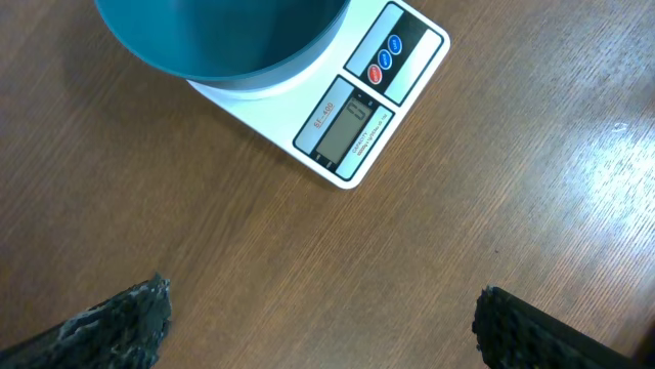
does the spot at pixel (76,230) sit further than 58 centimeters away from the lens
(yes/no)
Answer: no
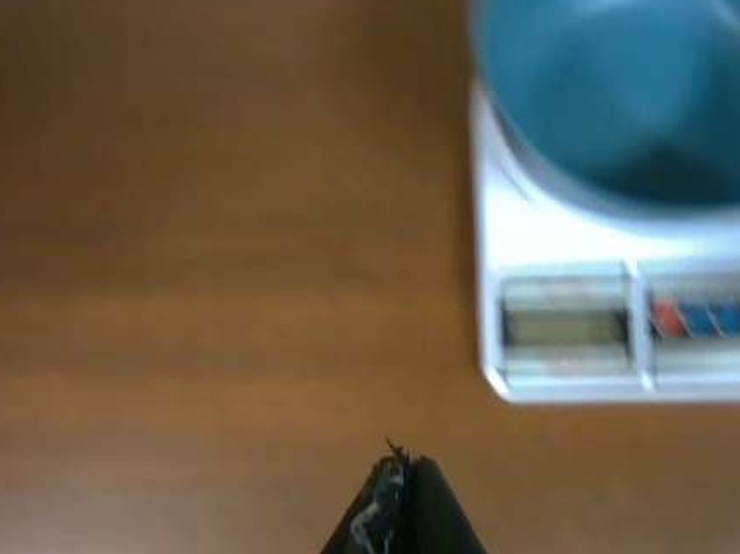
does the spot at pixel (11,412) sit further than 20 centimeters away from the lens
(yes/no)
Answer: yes
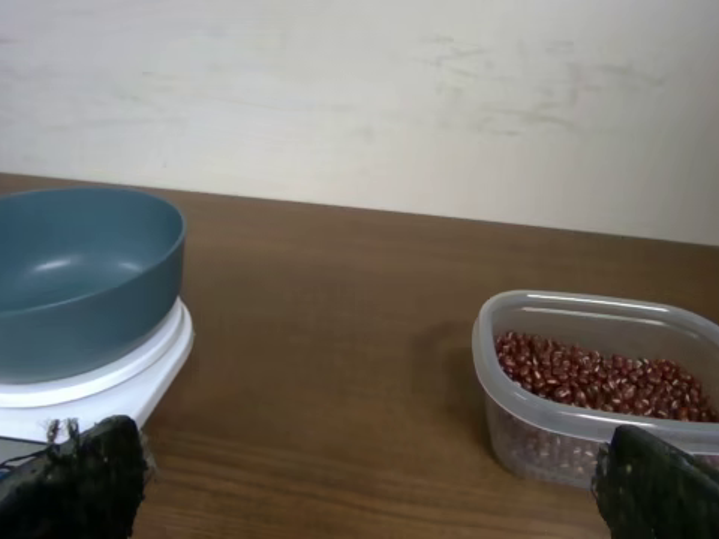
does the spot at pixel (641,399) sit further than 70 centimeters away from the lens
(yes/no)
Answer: no
